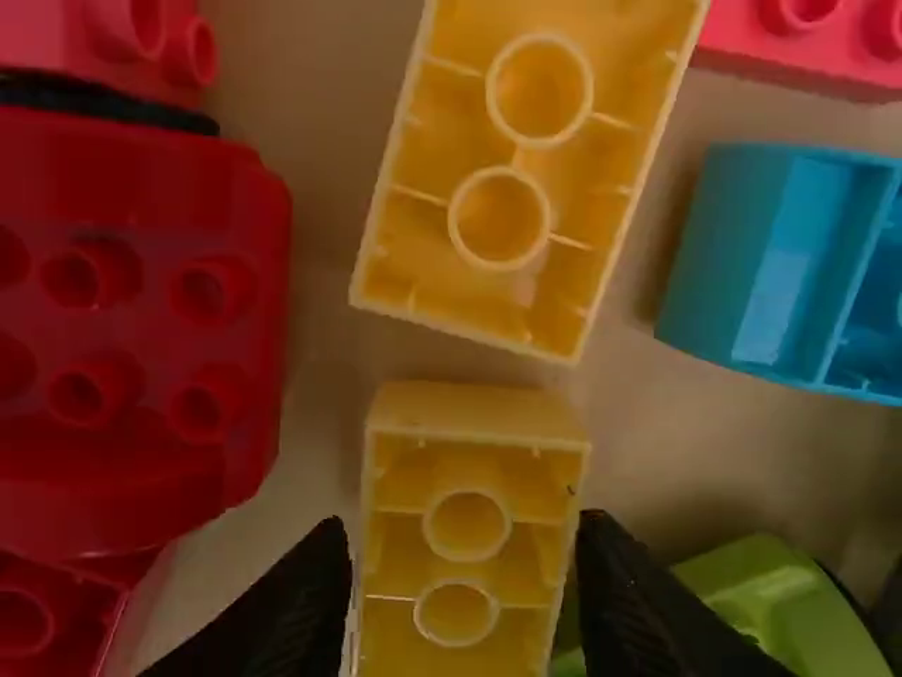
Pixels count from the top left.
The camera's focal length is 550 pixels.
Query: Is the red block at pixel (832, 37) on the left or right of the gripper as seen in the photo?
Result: Right.
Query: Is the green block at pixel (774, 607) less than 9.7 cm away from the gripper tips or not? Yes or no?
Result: Yes.
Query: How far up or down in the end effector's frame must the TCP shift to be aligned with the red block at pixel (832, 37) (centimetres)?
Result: Up: 7.8 cm.
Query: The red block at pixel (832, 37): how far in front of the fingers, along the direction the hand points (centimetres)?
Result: 2.1 cm.
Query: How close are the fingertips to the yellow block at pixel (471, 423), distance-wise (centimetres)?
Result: 2.6 cm.
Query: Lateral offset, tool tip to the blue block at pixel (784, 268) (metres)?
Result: Right: 0.045 m.
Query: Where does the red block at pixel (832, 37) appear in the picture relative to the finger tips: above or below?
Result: Above.
